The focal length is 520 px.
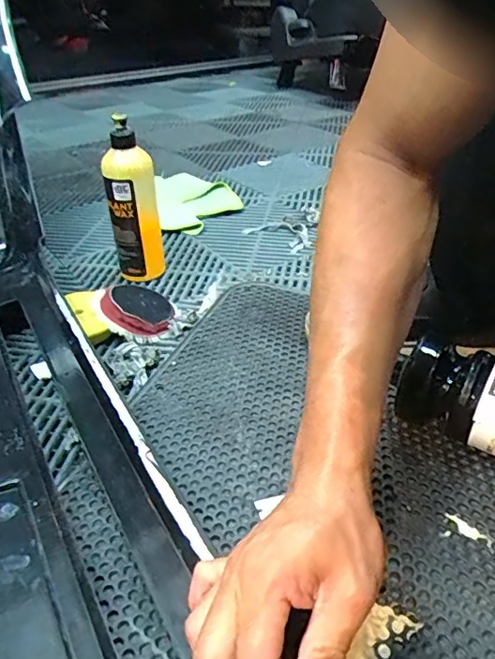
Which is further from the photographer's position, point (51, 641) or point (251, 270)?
point (251, 270)

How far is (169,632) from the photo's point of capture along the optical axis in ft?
1.102

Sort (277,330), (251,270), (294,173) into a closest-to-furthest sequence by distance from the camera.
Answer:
(277,330) → (251,270) → (294,173)

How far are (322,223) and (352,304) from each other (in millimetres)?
66

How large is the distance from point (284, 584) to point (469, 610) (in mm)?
164

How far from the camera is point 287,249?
0.790 m

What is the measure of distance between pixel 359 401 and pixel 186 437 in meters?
0.205

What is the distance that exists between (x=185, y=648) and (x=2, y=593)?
0.431 ft

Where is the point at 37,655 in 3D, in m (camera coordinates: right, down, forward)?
(-0.129, 0.202, 0.323)

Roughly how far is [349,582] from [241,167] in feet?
3.118

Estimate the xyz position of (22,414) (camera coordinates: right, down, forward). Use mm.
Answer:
(-220, 83, 511)

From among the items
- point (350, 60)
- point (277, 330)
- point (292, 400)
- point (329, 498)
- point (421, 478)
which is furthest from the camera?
point (350, 60)

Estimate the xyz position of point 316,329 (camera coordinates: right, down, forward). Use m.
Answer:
(0.047, 0.000, 0.355)

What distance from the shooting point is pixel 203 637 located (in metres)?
0.271

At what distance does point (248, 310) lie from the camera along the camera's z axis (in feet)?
2.118

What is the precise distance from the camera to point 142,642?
1.103 ft

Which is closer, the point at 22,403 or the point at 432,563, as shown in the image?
the point at 432,563

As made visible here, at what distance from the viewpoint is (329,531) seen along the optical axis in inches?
11.06

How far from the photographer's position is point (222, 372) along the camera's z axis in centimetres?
55.3

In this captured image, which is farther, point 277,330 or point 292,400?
point 277,330

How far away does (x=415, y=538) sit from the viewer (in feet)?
1.284

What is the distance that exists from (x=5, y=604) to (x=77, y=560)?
52mm

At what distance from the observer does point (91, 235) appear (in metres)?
0.841
